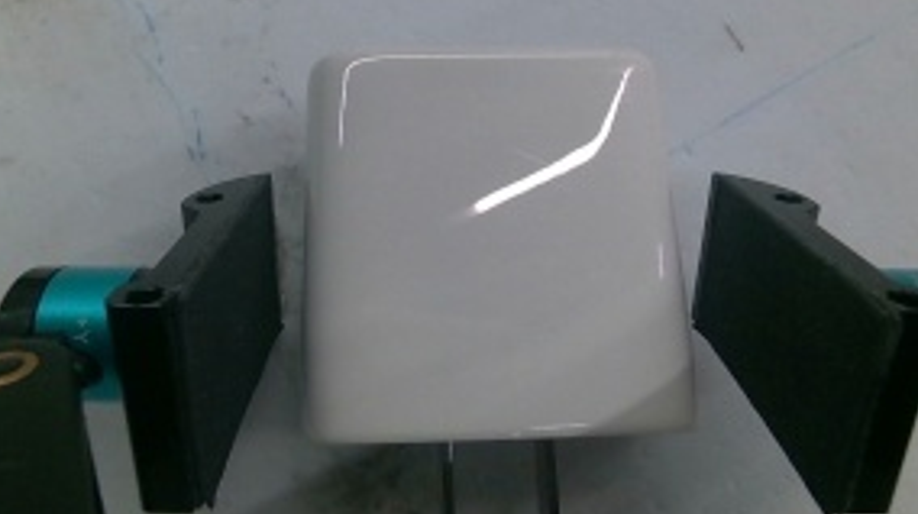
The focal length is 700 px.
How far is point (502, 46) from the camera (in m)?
0.123
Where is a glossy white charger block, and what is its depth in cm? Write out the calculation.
Location: (496, 311)
Endpoints: (492, 57), (499, 438)
Size in pixels = sqrt((499 - 492)^2 + (438 - 57)^2) = 381 px
Real size ≈ 4.2 cm
Depth = focal length * real size / size in pixels = 700 * 4.2 / 381 = 7.7 cm
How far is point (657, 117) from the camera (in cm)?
8.3
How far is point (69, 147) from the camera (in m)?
0.115
